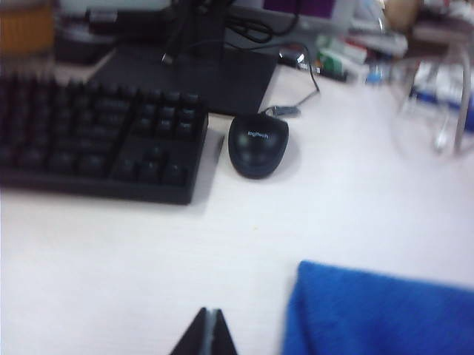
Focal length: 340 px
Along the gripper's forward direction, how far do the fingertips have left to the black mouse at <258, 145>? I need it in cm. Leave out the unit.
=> 23.4
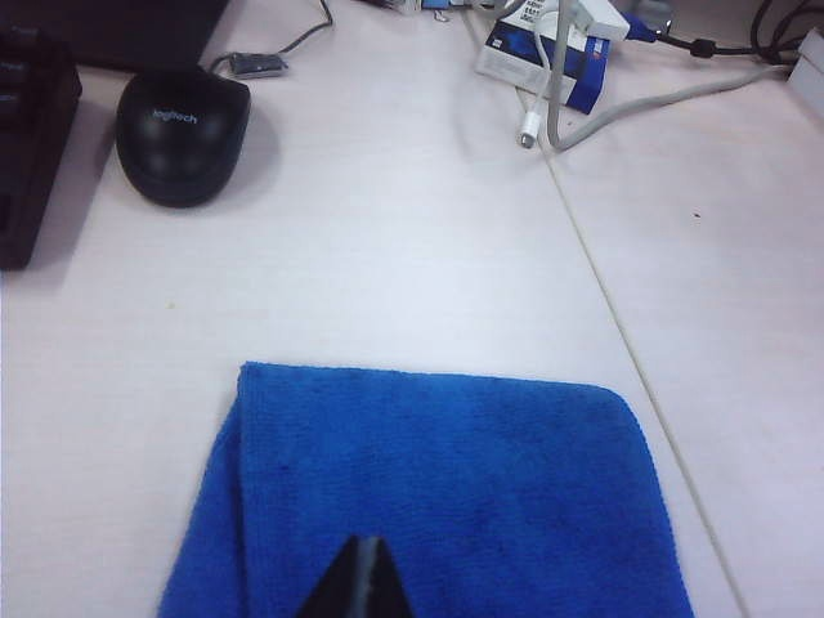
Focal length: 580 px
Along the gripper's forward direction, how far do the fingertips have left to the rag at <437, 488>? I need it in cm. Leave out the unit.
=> 8.8
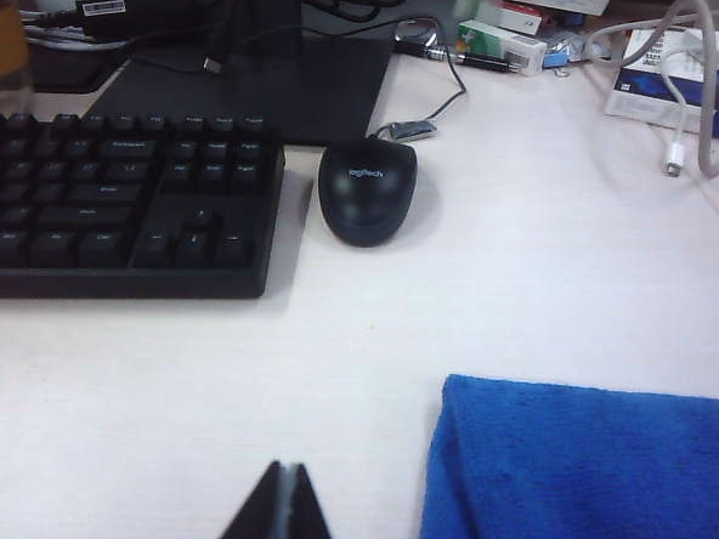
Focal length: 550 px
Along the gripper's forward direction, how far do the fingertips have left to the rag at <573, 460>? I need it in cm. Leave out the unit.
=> 7.7
